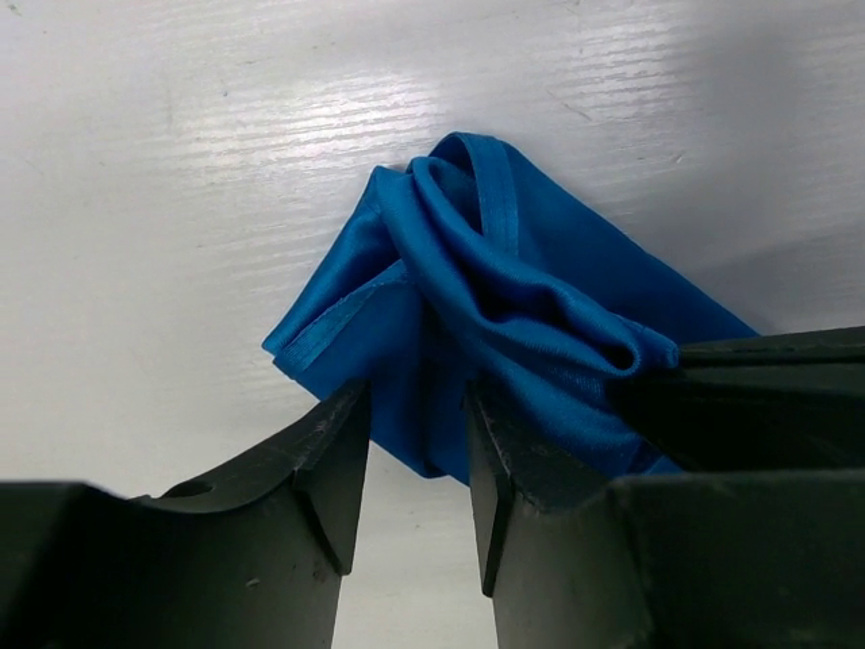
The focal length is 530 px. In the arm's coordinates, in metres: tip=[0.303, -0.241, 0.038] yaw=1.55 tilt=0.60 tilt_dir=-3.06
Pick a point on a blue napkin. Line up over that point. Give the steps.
Blue napkin: pixel (466, 267)
Where the gripper would land: (417, 382)
Gap right in the picture ≈ 0.014 m
Gap up in the picture ≈ 0.037 m
Picture right, in the arm's axes = (cos(yaw), sin(yaw)) = (cos(1.55), sin(1.55)) = (0.021, 1.000)
Picture up, in the arm's axes = (-sin(yaw), cos(yaw)) = (-1.000, 0.021)
Move = gap right × picture right + gap up × picture up = 0.014 × (0.021, 1.000) + 0.037 × (-1.000, 0.021) = (-0.037, 0.015) m
Target = tip + move = (0.303, -0.241) + (-0.037, 0.015) = (0.266, -0.226) m
Distance to move = √((-0.037)² + 0.015²) = 0.040 m
Lined up before the move (within 0.02 m)? 0.040 ≥ 0.02, so no
